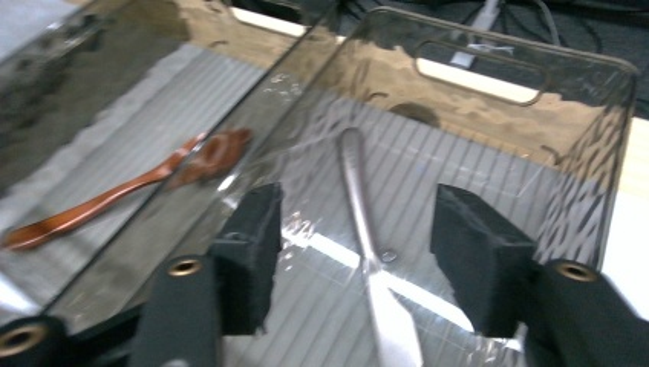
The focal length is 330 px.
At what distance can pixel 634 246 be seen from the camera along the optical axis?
194mm

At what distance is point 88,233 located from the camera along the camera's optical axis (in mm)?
236

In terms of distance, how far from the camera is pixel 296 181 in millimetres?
222

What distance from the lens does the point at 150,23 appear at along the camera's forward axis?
0.31m

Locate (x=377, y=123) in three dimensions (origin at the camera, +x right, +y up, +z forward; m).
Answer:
(0.043, 0.049, 0.264)

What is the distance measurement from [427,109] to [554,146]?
88 millimetres

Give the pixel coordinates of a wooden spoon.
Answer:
(153,179)

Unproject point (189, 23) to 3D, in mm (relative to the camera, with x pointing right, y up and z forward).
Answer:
(-133, 160, 327)

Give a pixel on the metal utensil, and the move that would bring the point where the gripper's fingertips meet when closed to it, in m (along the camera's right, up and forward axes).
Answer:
[360,207], offset (0.016, -0.007, 0.108)

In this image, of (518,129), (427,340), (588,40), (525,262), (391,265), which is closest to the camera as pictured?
(525,262)

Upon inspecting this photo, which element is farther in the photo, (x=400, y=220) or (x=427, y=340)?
(x=400, y=220)

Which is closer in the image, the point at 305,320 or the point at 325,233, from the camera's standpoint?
the point at 305,320

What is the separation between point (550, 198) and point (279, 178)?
0.18 metres

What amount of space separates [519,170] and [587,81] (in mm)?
65

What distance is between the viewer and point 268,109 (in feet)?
0.68

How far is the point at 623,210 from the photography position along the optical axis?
206 mm

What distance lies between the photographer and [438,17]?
4.452 ft

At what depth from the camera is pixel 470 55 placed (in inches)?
8.45

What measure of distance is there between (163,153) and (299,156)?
128mm
